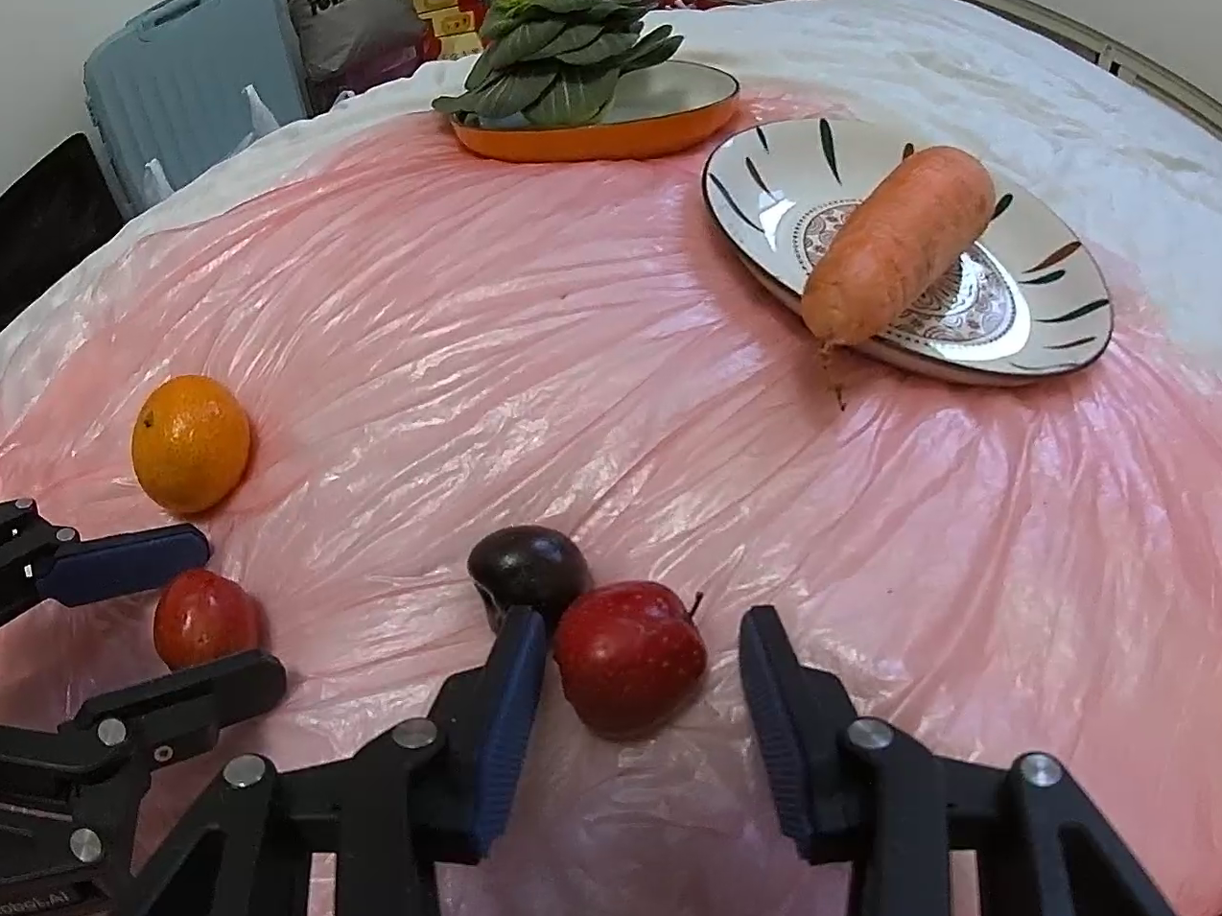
**Suppose the orange near 191,444 leans over sideways onto the red apple. Which side of the orange near 191,444 should be propped, right or left, camera's view?**
Right.

**If the red fruit near 208,619 tows the red apple behind it, which way is the pair heading in the image, right or left?**
Left.

**If a laser dot intended for the plum fell on the orange near 191,444, would the dot be off to the left or right of where it should be?**
Left.

**After mirroring the image horizontally, which of the two has the smaller x coordinate, the plum or the red fruit near 208,619?**
The plum.

